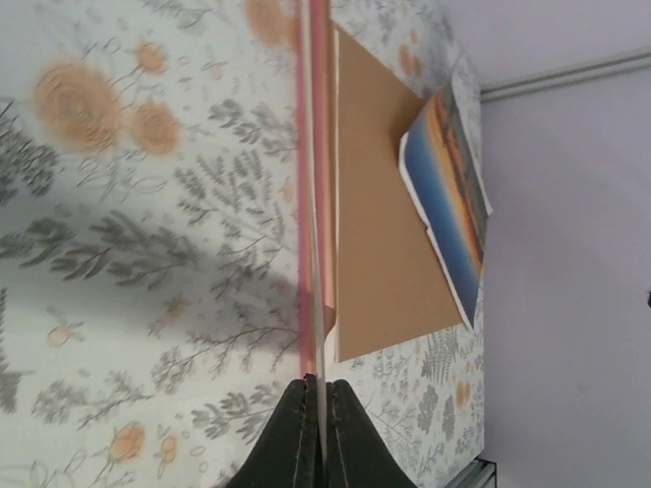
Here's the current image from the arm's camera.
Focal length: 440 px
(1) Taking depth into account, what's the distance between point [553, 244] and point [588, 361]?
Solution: 21.3 cm
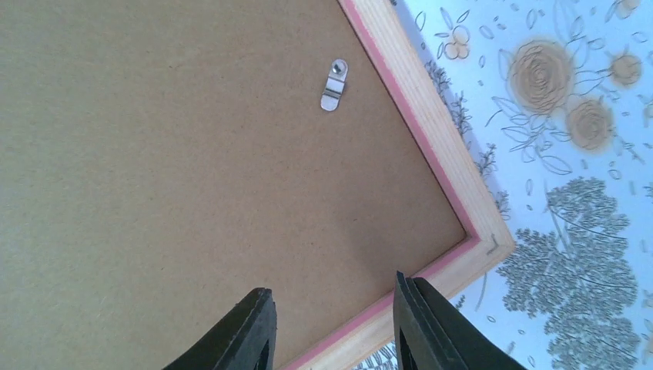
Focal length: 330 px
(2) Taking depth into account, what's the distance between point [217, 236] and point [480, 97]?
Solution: 14.6 cm
